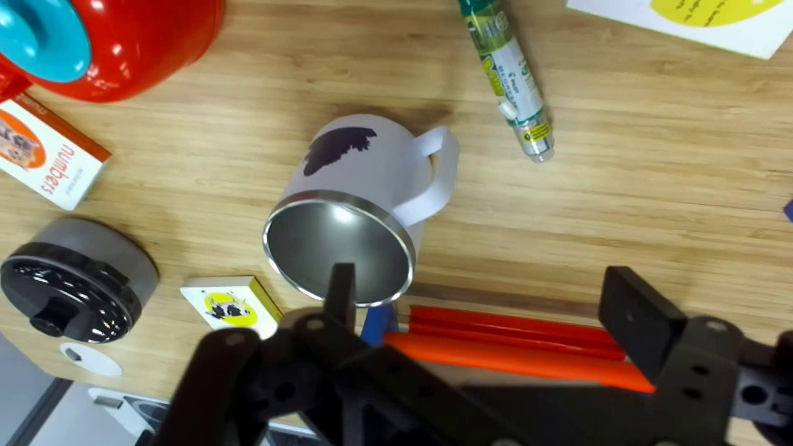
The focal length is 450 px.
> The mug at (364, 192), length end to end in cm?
12.5
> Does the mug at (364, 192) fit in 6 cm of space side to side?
No
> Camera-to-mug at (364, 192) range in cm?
24.2
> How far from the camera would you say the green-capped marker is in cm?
26.0
